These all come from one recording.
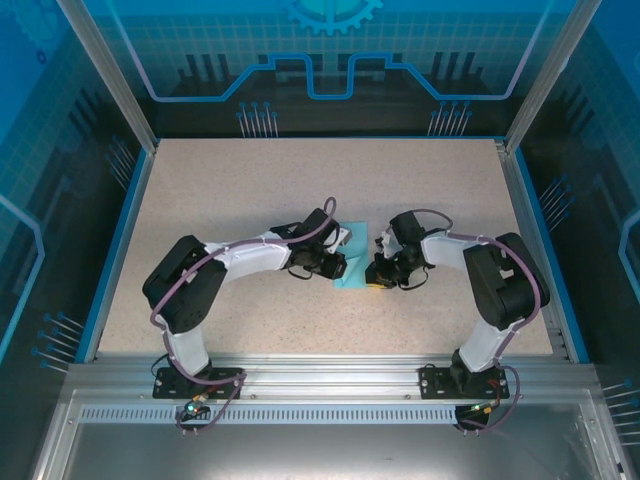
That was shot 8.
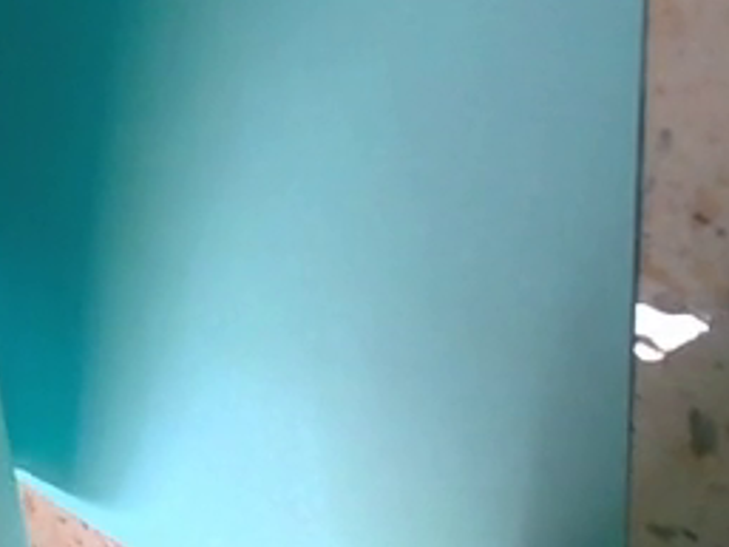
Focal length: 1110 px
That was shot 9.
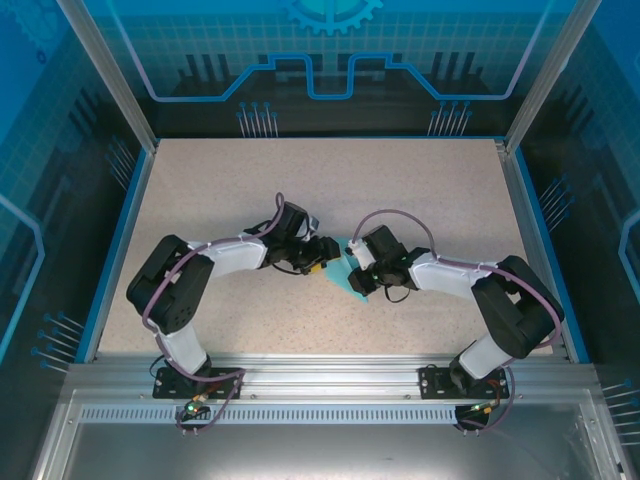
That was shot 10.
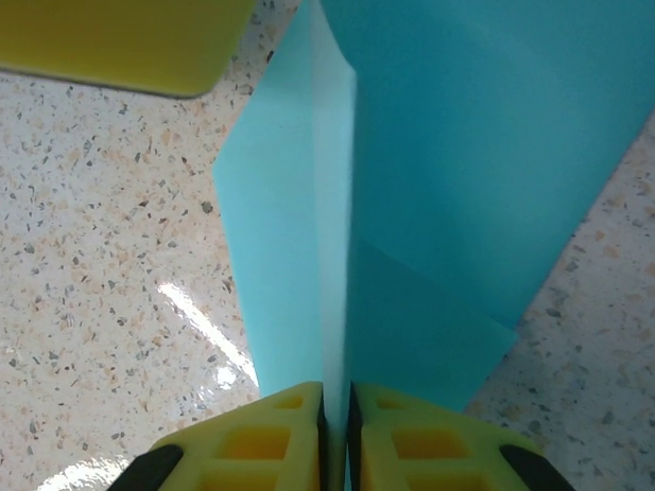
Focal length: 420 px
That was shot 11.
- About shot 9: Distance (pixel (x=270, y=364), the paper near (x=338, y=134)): 26 millimetres
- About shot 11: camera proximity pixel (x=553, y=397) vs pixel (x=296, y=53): pixel (x=553, y=397)
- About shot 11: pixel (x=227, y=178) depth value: 124 millimetres
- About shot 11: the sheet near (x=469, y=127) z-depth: 105 millimetres
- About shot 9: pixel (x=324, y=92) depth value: 81 millimetres
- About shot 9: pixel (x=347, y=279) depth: 87 millimetres
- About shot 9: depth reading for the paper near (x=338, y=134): 82 millimetres
